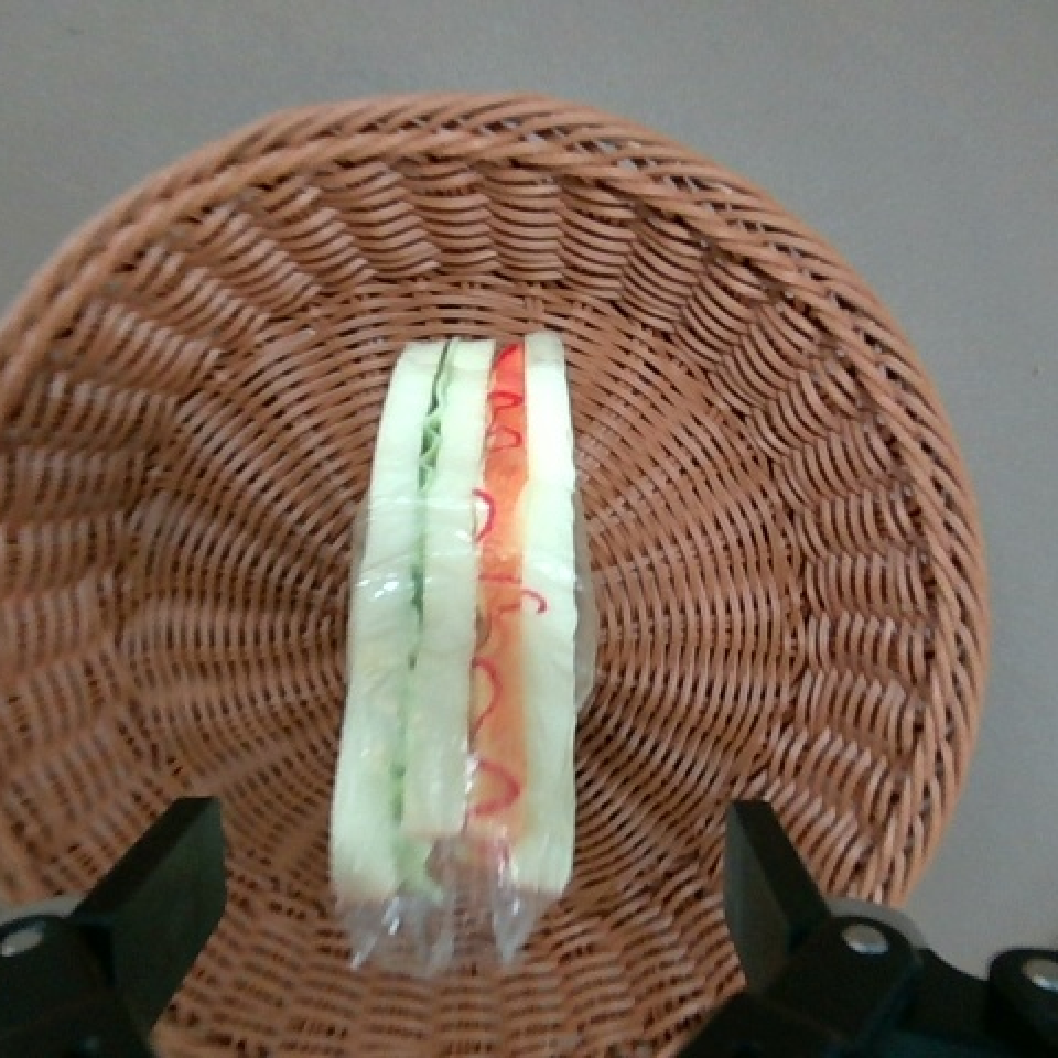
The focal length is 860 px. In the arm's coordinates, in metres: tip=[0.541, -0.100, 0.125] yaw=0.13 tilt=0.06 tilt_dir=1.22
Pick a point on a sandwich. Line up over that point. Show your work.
Sandwich: pixel (459, 642)
Where the gripper would land: (480, 812)
Offset right in the picture ≈ -0.005 m
Offset up in the picture ≈ 0.029 m
Picture right, in the arm's axes = (cos(yaw), sin(yaw)) = (cos(0.13), sin(0.13)) = (0.992, 0.130)
Picture up, in the arm's axes = (-sin(yaw), cos(yaw)) = (-0.130, 0.992)
Move = offset right × picture right + offset up × picture up = -0.005 × (0.992, 0.130) + 0.029 × (-0.130, 0.992) = (-0.009, 0.028) m
Target = tip + move = (0.541, -0.100) + (-0.009, 0.028) = (0.532, -0.072) m
Length of the move = √((-0.009)² + 0.028²) = 0.029 m
Lined up before the move (within 0.02 m)? 0.029 ≥ 0.02, so no
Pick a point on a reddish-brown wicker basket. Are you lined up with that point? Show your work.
Reddish-brown wicker basket: pixel (761, 439)
Where the gripper would land: (480, 812)
Offset right in the picture ≈ 0.085 m
Offset up in the picture ≈ 0.072 m
Picture right, in the arm's axes = (cos(yaw), sin(yaw)) = (cos(0.13), sin(0.13)) = (0.992, 0.130)
Picture up, in the arm's axes = (-sin(yaw), cos(yaw)) = (-0.130, 0.992)
Move = offset right × picture right + offset up × picture up = 0.085 × (0.992, 0.130) + 0.072 × (-0.130, 0.992) = (0.075, 0.082) m
Target = tip + move = (0.541, -0.100) + (0.075, 0.082) = (0.616, -0.018) m
Length of the move = √(0.075² + 0.082²) = 0.111 m
Lined up (within 0.02 m)? 0.111 ≥ 0.02, so no
